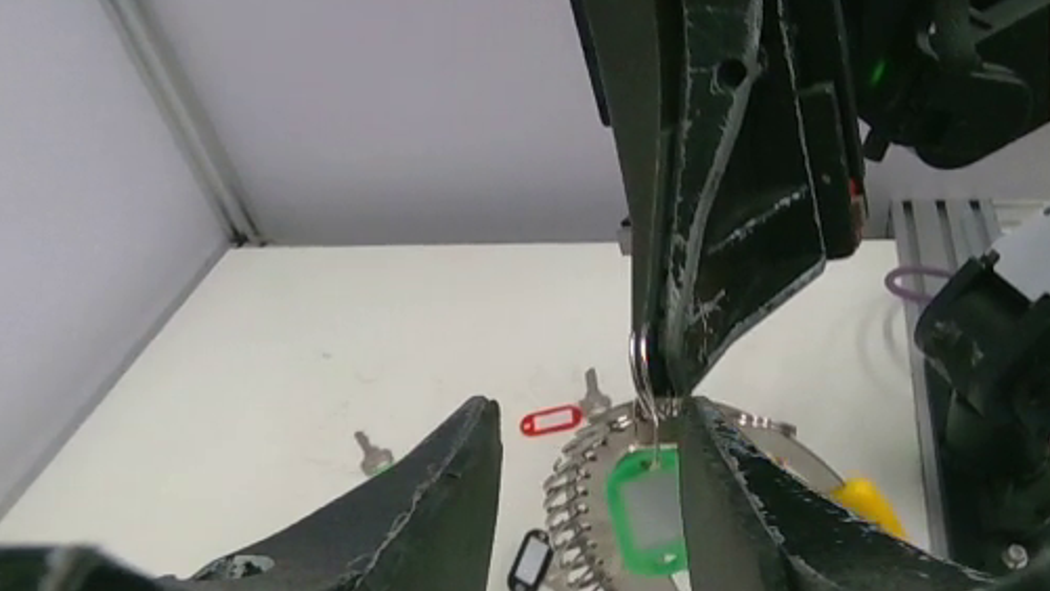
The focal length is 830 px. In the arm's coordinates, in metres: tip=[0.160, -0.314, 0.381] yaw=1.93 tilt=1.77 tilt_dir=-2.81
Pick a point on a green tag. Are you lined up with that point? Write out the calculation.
Green tag: pixel (644, 512)
Where the gripper would land if lowered straight down: below the picture
Gap right in the picture ≈ 0.003 m
Gap up in the picture ≈ 0.017 m
Picture right, in the arm's axes = (cos(yaw), sin(yaw)) = (cos(1.93), sin(1.93)) = (-0.352, 0.936)
Picture up, in the arm's axes = (-sin(yaw), cos(yaw)) = (-0.936, -0.352)
Move = gap right × picture right + gap up × picture up = 0.003 × (-0.352, 0.936) + 0.017 × (-0.936, -0.352) = (-0.017, -0.003) m
New position = tip + move = (0.160, -0.314) + (-0.017, -0.003) = (0.143, -0.317) m
Distance to move = √((-0.017)² + (-0.003)²) = 0.017 m
Lined up (within 0.02 m)? 0.017 < 0.02, so yes
